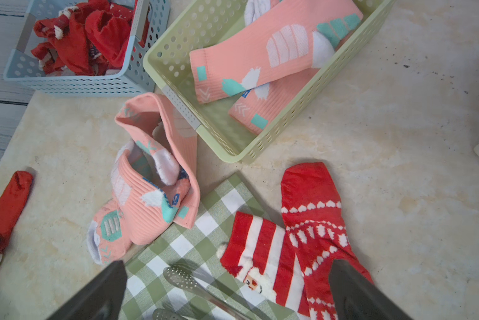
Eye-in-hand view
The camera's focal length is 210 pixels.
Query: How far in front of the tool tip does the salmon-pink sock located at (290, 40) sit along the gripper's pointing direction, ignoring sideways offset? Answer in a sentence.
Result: Depth-wise, along the approach, the salmon-pink sock located at (290, 40) lies in front of the fingers by 23.4 cm.
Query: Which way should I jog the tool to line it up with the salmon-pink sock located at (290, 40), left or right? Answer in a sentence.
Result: Measured against the claw, the salmon-pink sock located at (290, 40) lies right.
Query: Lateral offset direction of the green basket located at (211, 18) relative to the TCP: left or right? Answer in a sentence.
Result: In the photo, the green basket located at (211, 18) is found to the left of the gripper.
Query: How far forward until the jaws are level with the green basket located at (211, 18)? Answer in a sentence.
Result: The forward distance from the fingertips along the gripper's pointing direction to the green basket located at (211, 18) is 31.0 cm.
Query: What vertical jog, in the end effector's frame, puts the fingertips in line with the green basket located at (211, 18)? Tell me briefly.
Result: Shift 10.7 cm up.
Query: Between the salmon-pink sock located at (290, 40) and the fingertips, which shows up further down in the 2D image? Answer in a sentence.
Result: In the 2D image, the fingertips appear further down.
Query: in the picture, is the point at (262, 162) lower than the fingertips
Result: No.
